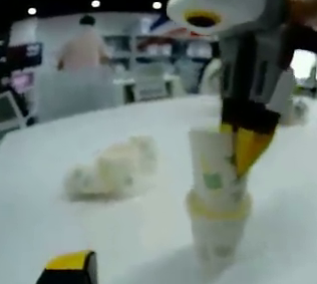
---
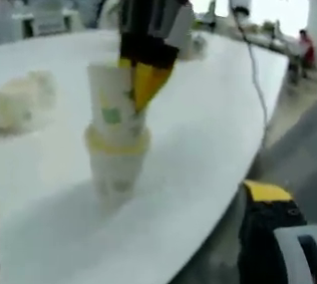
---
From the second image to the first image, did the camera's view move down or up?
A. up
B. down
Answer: A.
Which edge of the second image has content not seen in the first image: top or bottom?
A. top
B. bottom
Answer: B.
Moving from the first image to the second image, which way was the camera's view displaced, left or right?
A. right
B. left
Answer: A.
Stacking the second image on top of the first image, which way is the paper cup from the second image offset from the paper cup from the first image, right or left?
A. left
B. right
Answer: A.
